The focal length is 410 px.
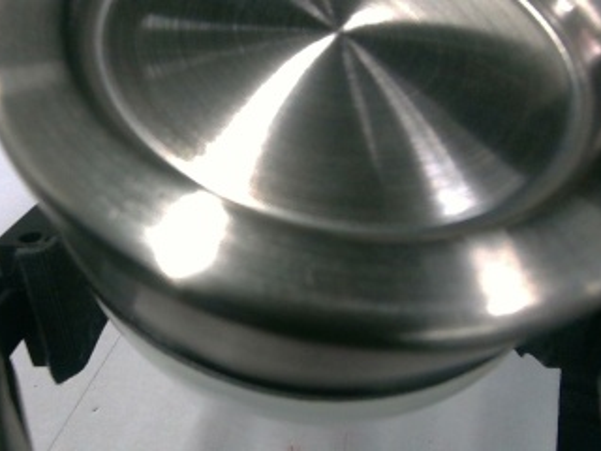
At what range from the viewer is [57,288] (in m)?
0.073

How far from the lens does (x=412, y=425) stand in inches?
7.34

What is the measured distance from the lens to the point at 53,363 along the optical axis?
0.254 feet

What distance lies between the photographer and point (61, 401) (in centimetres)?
16.9

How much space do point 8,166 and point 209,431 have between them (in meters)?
0.191

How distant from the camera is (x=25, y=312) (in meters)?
0.073

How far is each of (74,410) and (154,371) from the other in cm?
3.7

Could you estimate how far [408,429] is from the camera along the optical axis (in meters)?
0.185

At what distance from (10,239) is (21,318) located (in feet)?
0.050

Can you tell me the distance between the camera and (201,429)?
0.172 metres

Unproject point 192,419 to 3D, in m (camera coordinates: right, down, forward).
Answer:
(-0.047, 0.085, 0.173)

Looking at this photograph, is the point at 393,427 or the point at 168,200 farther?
the point at 393,427

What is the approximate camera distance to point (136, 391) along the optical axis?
0.576 feet

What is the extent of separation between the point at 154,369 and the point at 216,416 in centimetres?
3.5

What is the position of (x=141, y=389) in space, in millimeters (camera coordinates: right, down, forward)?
(-71, 74, 176)

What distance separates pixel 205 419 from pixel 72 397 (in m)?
0.060

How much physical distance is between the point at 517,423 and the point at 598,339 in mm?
144

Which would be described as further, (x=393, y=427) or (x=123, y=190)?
(x=393, y=427)

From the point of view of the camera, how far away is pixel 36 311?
0.072 metres

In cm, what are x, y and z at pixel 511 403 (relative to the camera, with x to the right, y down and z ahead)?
(9.8, 8.3, 19.8)
